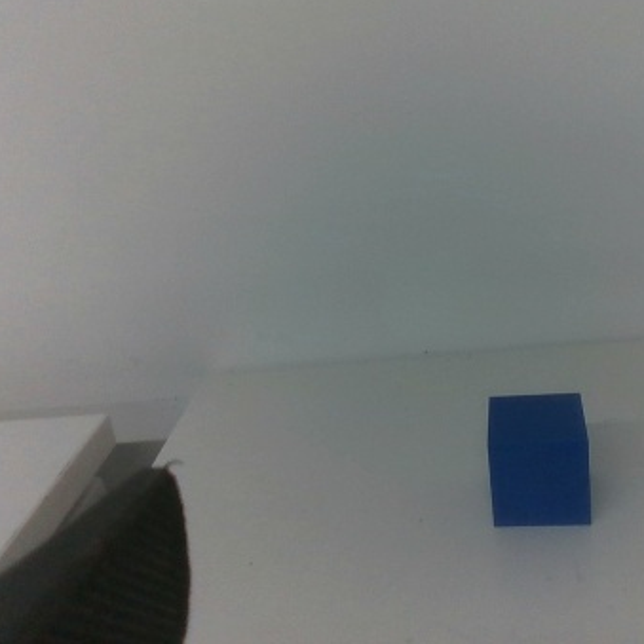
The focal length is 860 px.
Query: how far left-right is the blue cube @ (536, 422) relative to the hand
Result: right: 2.2in
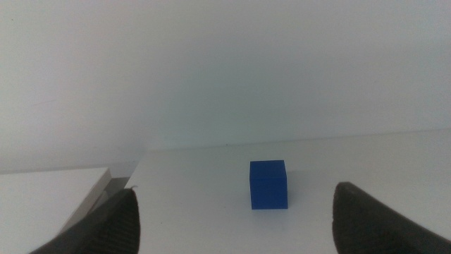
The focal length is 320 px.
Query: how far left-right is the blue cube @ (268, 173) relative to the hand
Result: right: 2.2in
